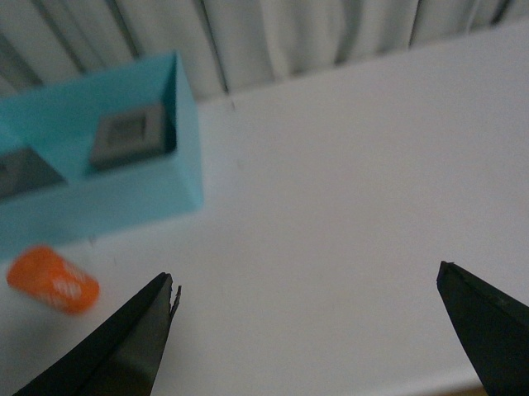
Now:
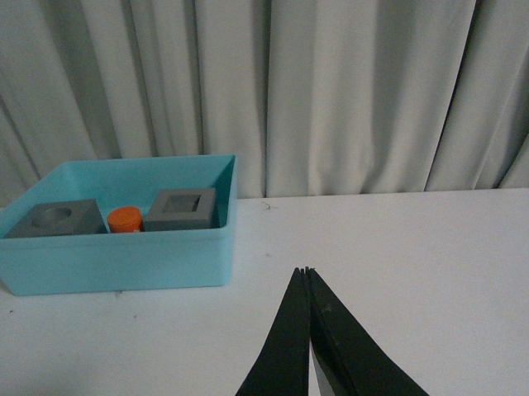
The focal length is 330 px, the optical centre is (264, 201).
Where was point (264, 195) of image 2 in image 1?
[226, 89]
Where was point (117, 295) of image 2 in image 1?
[92, 240]
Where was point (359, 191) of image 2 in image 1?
[334, 60]
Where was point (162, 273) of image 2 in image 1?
[128, 211]
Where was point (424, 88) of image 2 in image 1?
out of view
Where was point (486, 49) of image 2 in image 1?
out of view
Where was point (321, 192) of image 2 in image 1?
[290, 71]
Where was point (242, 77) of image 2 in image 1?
out of view
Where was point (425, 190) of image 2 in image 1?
[410, 44]
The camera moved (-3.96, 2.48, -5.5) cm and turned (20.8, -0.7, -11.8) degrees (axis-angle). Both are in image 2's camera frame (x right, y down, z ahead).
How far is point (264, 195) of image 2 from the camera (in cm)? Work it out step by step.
In image 1: (226, 89)
Lens distortion: small
Without the rotation = (226, 89) rotated by (-20.8, 0.7, 11.8) degrees = (242, 207)
Parallax in x = 242 − 264 = -22 px
Pixels from centre = 242 − 264 = -22 px
Depth = (focal length × move right − pixels from centre × move ahead) / parallax = (330 × (-3.96) − (-22) × (-5.5)) / (-22) = (-1306.8 − 121) / (-22) = -1427.8 / (-22) = 64.9 cm
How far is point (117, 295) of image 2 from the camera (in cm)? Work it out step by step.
In image 1: (92, 240)
Lens distortion: small
Without the rotation = (92, 240) rotated by (-20.8, 0.7, 11.8) degrees = (63, 330)
Parallax in x = 63 − 117 = -54 px
Pixels from centre = 63 − 264 = -201 px
Depth = (focal length × move right − pixels from centre × move ahead) / parallax = (330 × (-3.96) − (-201) × (-5.5)) / (-54) = (-1306.8 − 1105.5) / (-54) = -2412.3 / (-54) = 44.7 cm
